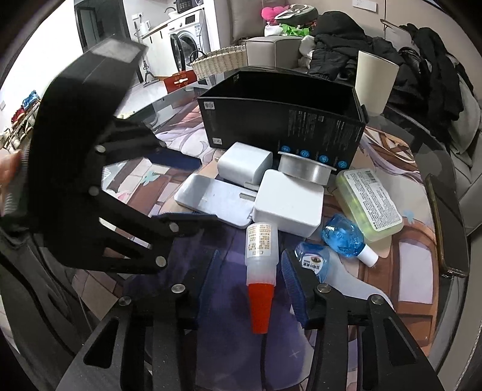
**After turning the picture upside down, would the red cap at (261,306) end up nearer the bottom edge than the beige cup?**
no

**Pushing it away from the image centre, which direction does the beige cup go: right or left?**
right

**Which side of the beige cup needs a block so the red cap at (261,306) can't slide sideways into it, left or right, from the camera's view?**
left

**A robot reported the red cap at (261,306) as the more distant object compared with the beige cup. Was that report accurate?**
no

